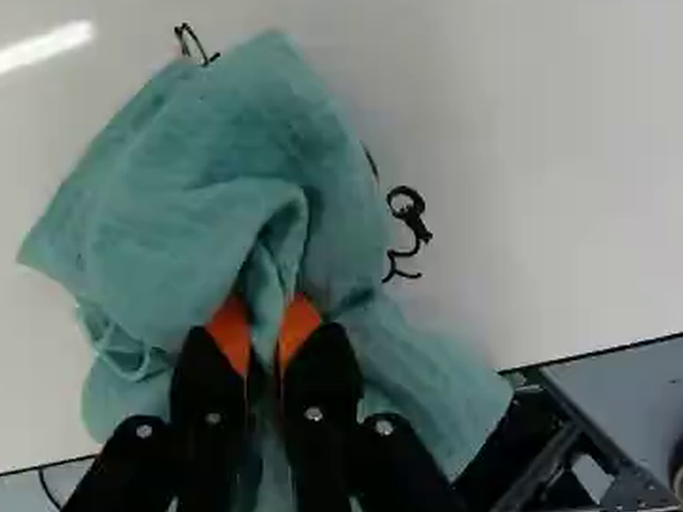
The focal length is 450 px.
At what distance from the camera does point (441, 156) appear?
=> 19.8 centimetres
